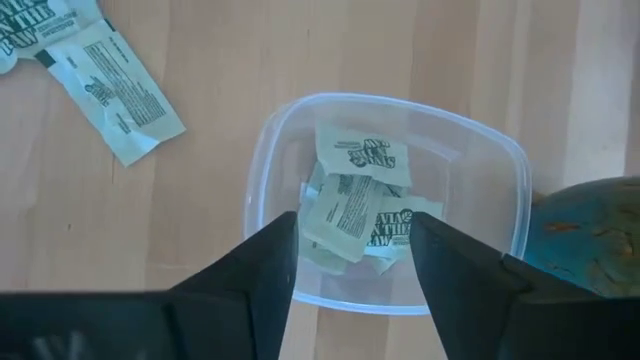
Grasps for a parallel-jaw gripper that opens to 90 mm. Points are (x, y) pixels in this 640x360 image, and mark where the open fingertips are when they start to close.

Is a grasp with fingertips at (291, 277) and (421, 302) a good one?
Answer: Yes

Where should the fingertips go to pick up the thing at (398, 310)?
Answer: [[355, 319], [363, 275]]

